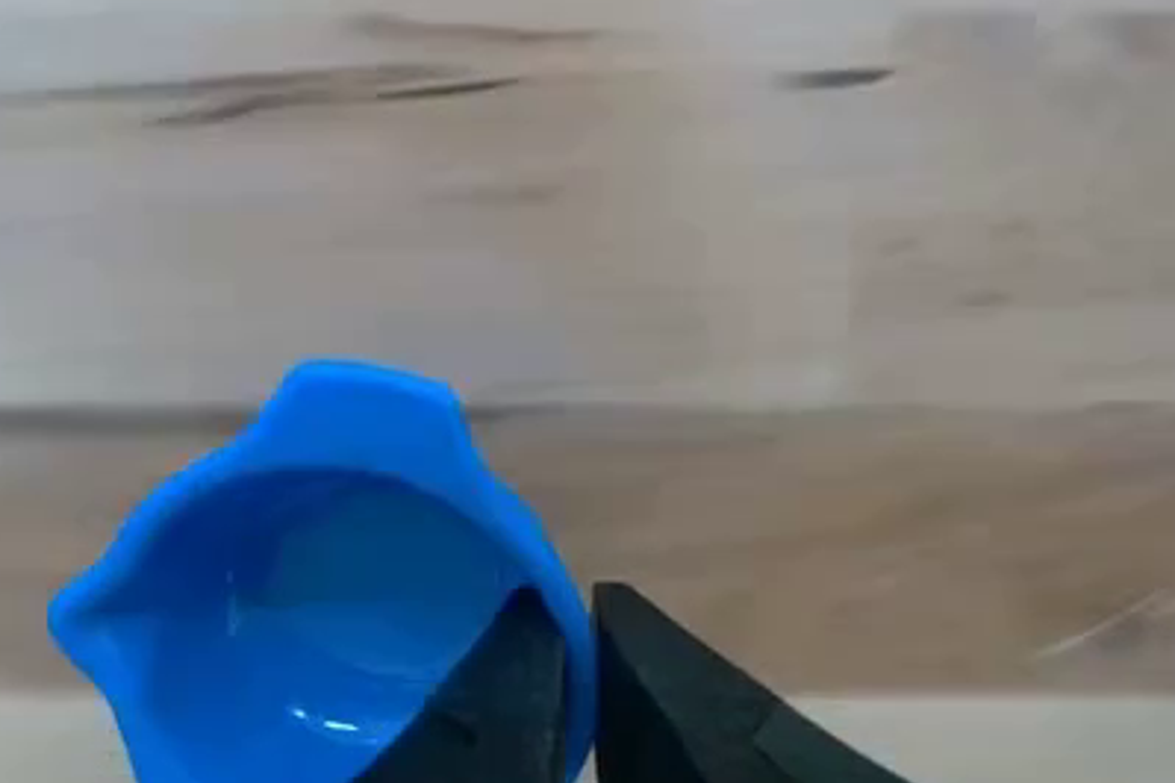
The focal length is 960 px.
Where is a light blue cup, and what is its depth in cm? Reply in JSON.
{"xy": [304, 578], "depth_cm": 11.9}
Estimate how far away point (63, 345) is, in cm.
11.3
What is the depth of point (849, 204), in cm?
10.6
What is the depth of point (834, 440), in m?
0.118
